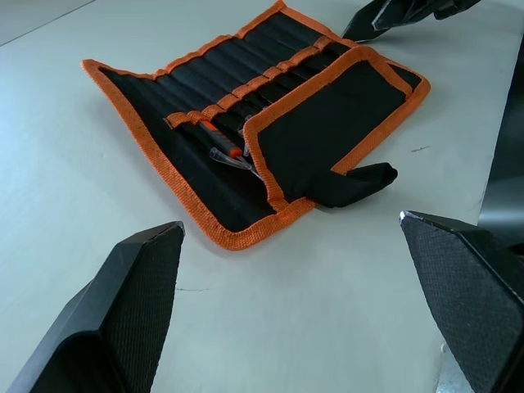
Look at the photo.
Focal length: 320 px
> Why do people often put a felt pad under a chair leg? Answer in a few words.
To avoid scratching the floor
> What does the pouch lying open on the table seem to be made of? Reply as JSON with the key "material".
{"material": "fabric"}
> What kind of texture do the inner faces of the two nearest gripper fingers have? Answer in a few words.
A fine, grid-like texture
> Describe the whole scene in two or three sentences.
A black tool roll with orange edging lies open on a pale, smooth surface, with a row of narrow pockets and a flap folded over part of it. A tool with a red part is tucked into one of the pockets. Two dark gripper fingers reach in from the bottom corners, and another dark object shows at the top right.
